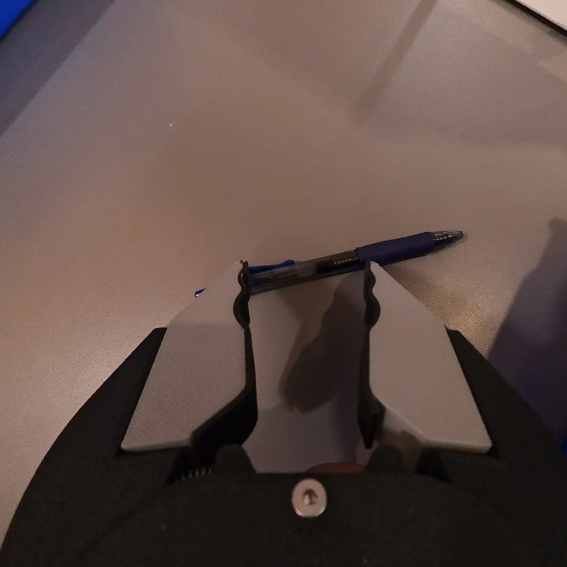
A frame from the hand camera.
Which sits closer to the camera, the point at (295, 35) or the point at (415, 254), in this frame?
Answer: The point at (415, 254).
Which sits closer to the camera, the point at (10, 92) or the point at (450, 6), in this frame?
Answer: The point at (450, 6).
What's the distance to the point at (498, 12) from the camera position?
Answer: 17.7 centimetres.
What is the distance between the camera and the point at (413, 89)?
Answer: 17.6 centimetres.
